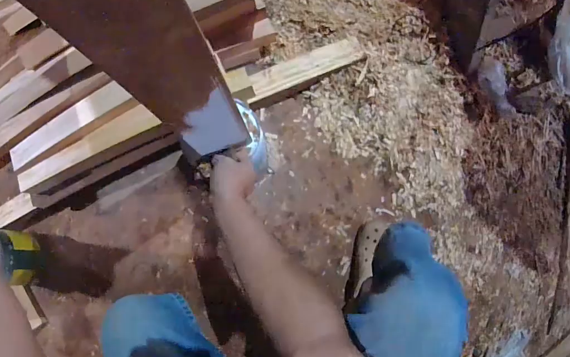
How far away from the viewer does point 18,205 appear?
760 millimetres

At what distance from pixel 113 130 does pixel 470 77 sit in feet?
3.23

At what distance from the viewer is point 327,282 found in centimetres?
79.3

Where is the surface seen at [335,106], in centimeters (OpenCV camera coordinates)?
(13.7, -18.6, 89.0)

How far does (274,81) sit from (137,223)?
50.9 centimetres

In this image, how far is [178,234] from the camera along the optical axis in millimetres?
823

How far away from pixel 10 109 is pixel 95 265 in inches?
19.88

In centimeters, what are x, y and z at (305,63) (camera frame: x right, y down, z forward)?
(6.1, -29.3, 85.2)

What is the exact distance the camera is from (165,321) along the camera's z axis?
0.47m

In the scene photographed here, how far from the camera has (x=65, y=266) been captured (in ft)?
2.71

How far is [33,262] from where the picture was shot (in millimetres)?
840

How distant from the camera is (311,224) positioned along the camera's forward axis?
84.1 cm

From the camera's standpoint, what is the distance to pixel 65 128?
728 mm

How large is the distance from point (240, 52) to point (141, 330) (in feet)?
2.18

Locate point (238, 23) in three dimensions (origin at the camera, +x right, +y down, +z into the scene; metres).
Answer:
(-0.098, -0.381, 0.779)

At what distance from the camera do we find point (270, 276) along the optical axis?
1.411 ft
